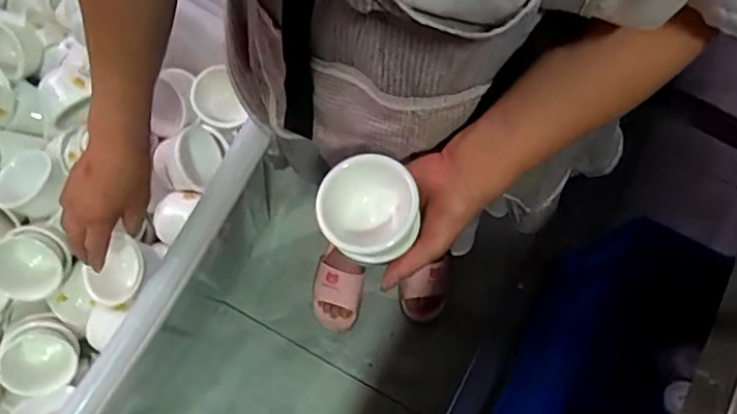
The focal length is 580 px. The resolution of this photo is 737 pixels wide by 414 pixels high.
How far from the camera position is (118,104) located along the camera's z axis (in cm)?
51.4

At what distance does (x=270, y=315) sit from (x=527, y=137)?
2.897ft

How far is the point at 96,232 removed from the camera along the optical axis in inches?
21.97

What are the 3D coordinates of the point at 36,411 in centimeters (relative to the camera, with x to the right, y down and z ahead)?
(-37.5, 23.1, 65.8)

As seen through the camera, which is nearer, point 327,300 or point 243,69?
point 243,69

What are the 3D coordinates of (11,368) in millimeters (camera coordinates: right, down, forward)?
(-399, 181, 652)

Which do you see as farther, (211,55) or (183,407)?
(183,407)

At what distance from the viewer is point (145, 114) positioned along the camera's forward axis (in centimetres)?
53.0

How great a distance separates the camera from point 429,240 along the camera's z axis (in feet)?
1.571

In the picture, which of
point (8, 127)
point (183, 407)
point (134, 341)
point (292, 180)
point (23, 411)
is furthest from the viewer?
point (292, 180)

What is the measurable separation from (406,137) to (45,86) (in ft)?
1.538

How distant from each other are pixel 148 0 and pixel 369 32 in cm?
19.8

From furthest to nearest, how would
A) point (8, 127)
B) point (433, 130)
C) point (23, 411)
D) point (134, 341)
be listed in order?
1. point (8, 127)
2. point (23, 411)
3. point (134, 341)
4. point (433, 130)

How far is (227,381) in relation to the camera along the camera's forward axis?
116.8cm

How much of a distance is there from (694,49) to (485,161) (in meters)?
0.159

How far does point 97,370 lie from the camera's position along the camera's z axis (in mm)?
575

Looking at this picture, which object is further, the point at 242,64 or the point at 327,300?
the point at 327,300

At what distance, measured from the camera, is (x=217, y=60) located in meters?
0.736

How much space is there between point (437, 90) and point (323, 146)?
0.166 m

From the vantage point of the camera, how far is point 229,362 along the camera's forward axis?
46.60 inches

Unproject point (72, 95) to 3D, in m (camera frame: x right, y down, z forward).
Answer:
(-0.358, -0.135, 0.707)

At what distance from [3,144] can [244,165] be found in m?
0.332

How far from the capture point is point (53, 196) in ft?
2.280
